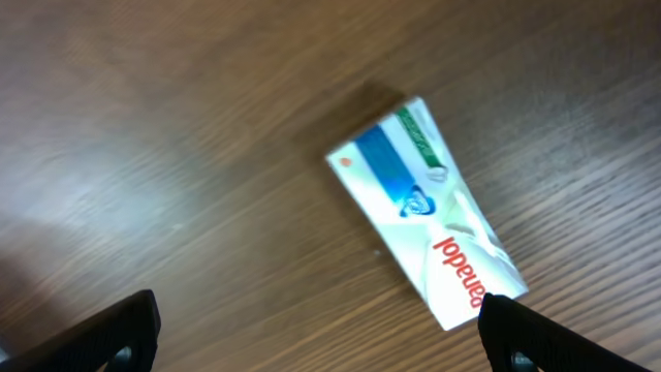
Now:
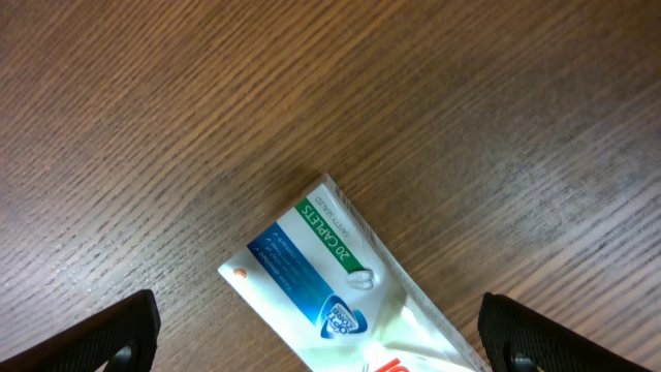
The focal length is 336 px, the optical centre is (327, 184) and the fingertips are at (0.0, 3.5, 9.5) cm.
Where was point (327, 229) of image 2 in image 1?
[419, 133]
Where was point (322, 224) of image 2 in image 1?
[416, 129]
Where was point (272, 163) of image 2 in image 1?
[370, 81]
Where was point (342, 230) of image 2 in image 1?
[430, 135]
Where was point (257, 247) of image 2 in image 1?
[362, 142]
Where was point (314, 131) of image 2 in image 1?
[405, 60]
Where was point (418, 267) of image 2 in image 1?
[471, 177]
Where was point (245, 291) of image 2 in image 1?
[347, 176]
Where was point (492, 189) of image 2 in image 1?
[538, 123]
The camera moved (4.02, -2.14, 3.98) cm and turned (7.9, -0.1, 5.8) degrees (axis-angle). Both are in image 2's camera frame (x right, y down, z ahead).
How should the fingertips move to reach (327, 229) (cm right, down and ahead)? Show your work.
Match in image 1: (419, 133)
Lens distortion: small
Without the rotation = (419, 133) rotated by (-7.9, 0.1, -5.8) degrees = (415, 171)
Disparity in x = 415 - 327 = 88 px
Pixels from centre = 415 - 327 = 88 px
Depth = (focal length * move right - pixels from centre * move ahead) / disparity = (336 * 4.02 - 88 * 3.98) / 88 = (1350.72 - 350.24) / 88 = 1000.48 / 88 = 11.4 cm
Right of the camera = (x - centre x) * depth / focal length = (327 - 327) * 11.4 / 336 = 0.0 cm
Down from the camera = (y - centre y) * depth / focal length = (229 - 184) * 11.4 / 336 = 1.5 cm
From the fingertips = (right, down, depth) - fingertips = (0.0, 1.5, 11.4) - (0.0, 3.5, 9.5) = (0.0, -2.0, 1.9) cm
Between the fingers? no
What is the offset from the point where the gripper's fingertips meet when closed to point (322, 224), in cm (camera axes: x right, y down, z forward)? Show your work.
Match in image 1: (416, 129)
Lens distortion: small
Without the rotation = (416, 129) rotated by (-7.9, 0.1, -5.8) degrees = (412, 167)
Disparity in x = 412 - 322 = 90 px
Pixels from centre = 412 - 327 = 85 px
Depth = (focal length * move right - pixels from centre * move ahead) / disparity = (336 * 4.02 - 85 * 3.98) / 90 = (1350.72 - 338.3) / 90 = 1012.42 / 90 = 11.2 cm
Right of the camera = (x - centre x) * depth / focal length = (322 - 327) * 11.2 / 336 = -0.2 cm
Down from the camera = (y - centre y) * depth / focal length = (224 - 184) * 11.2 / 336 = 1.3 cm
From the fingertips = (right, down, depth) - fingertips = (-0.2, 1.3, 11.2) - (0.0, 3.5, 9.5) = (-0.2, -2.2, 1.7) cm
Between the fingers? no
